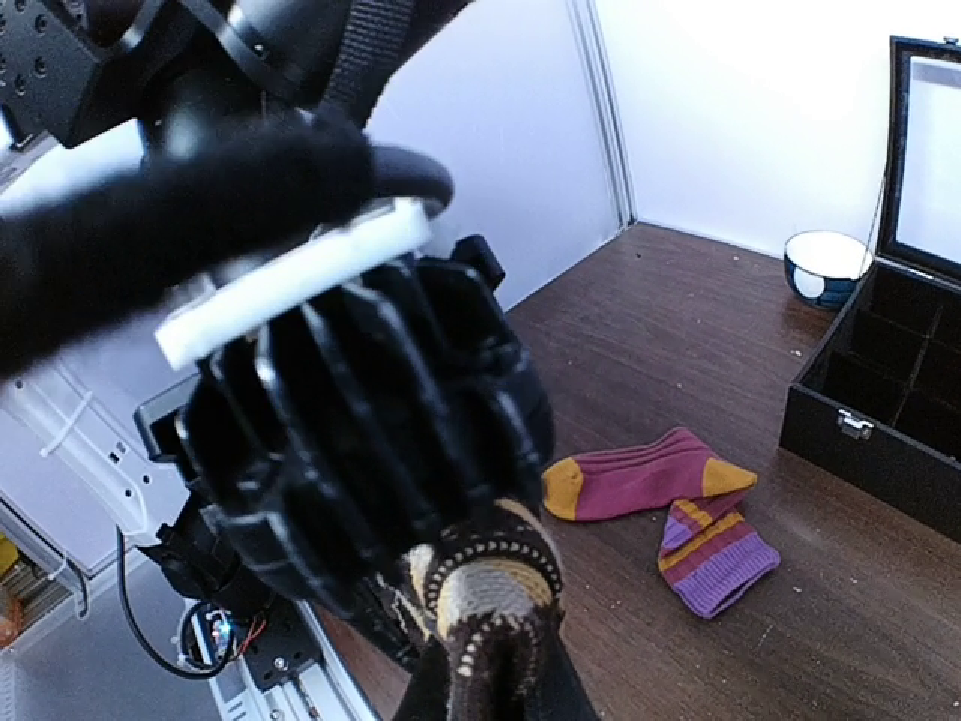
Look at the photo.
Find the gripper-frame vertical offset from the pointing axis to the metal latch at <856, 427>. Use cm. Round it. The TCP, moving up or down in the gripper's frame to center on the metal latch at <856, 427>, needs to go 9 cm down.
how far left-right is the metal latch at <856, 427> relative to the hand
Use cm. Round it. Taken left-right from the claw, the metal latch at <856, 427> is located 28 cm to the right.
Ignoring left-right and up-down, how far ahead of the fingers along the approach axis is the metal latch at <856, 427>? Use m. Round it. In the gripper's forward direction, the gap from the tips to the metal latch at <856, 427> measures 0.20 m.
